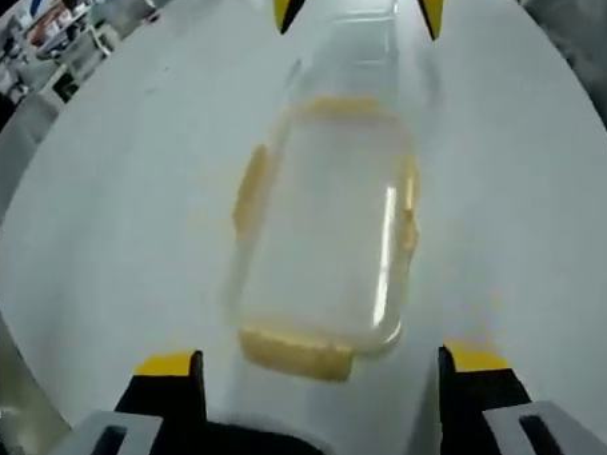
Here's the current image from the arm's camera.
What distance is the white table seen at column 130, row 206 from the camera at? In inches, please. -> Depth: 9.6 inches.
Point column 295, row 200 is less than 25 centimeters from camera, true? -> Yes.
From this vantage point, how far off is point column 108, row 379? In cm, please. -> Roughly 17.0 centimeters.
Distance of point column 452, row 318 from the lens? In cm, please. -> I'd estimate 13.5 centimeters.
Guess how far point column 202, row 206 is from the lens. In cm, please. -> The depth is 21.4 centimeters.
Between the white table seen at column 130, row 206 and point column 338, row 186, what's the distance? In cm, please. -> I get 20.4 centimeters.
